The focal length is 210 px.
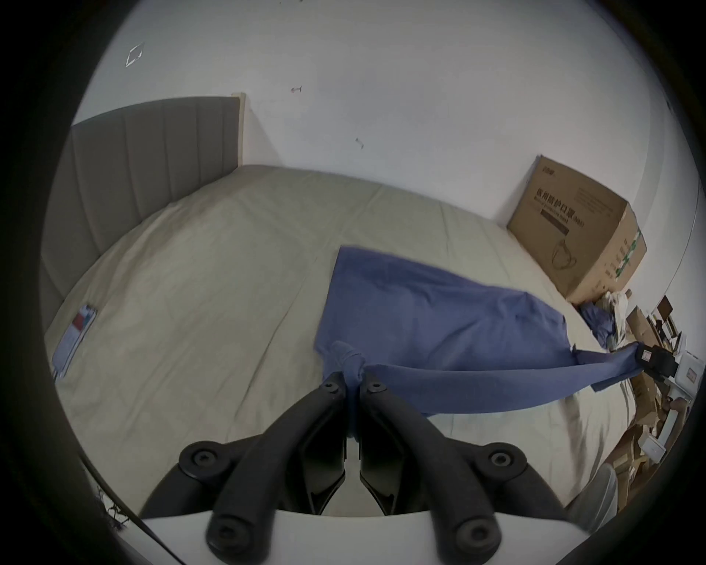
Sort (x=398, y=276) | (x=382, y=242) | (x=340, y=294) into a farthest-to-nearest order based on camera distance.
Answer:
(x=382, y=242), (x=398, y=276), (x=340, y=294)

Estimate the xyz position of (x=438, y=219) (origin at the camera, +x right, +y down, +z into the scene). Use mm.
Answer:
(313, -236, 701)

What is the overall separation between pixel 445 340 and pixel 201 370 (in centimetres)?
33.2

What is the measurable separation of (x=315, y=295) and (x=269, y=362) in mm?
126

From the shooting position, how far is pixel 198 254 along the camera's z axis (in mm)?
328

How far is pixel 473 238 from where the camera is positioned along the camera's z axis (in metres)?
0.647

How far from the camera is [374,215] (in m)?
0.590

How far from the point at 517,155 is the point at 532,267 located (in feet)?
2.033

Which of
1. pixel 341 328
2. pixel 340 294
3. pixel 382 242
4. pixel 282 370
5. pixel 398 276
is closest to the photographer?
pixel 282 370

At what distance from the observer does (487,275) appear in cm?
48.2

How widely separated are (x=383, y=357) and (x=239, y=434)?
19.2 centimetres

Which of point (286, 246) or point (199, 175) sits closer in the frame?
point (286, 246)

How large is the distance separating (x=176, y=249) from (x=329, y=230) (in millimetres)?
347

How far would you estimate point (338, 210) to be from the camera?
1.860 feet

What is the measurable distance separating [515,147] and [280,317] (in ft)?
4.141

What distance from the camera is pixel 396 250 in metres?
0.467

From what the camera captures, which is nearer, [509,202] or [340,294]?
[340,294]

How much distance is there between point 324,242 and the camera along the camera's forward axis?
1.406 ft

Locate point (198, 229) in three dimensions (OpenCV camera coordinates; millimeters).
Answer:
(-359, -124, 385)

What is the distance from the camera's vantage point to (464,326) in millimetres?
311

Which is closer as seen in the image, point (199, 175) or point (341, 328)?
point (341, 328)

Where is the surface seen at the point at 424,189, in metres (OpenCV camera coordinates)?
(0.354, -0.467, 0.934)

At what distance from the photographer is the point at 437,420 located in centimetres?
20.2
